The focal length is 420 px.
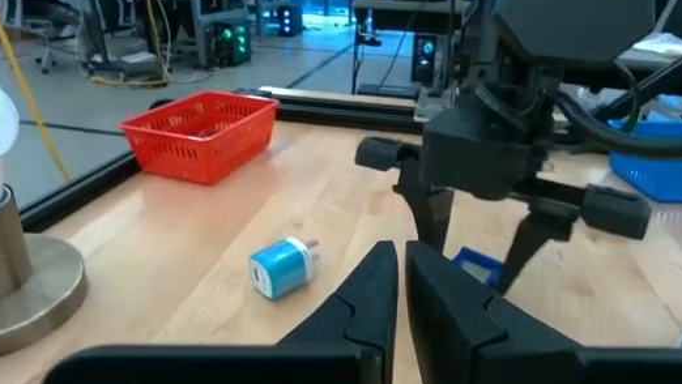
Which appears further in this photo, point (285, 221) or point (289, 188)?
point (289, 188)

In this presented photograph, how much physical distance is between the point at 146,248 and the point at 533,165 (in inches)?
11.47

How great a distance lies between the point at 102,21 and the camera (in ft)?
12.503

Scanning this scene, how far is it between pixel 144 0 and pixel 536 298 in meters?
4.376

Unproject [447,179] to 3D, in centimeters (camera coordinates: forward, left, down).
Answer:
(21.7, -5.5, -0.6)

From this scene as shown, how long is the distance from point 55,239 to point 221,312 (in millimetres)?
138

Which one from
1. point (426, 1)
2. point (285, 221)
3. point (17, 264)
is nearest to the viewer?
point (17, 264)

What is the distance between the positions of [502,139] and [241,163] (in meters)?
0.339

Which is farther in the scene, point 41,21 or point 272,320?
point 41,21

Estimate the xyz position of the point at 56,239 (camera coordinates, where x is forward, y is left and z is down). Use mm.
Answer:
(311, 204, 34)

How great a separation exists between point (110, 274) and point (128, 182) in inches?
6.25

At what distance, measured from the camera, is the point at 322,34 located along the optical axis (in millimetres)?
4835

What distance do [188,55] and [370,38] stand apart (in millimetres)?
3844

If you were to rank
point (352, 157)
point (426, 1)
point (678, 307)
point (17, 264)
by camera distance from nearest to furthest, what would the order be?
point (17, 264)
point (678, 307)
point (352, 157)
point (426, 1)

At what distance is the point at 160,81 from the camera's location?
3835 millimetres

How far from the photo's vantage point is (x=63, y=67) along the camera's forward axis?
4365 millimetres

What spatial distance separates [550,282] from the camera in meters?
0.310

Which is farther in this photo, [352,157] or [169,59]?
[169,59]

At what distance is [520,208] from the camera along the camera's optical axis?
409mm

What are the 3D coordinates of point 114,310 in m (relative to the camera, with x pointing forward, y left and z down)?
(0.283, 0.148, 0.077)

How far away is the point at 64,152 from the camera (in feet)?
8.448

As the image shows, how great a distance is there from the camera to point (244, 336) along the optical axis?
26.6 cm

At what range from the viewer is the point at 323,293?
300mm
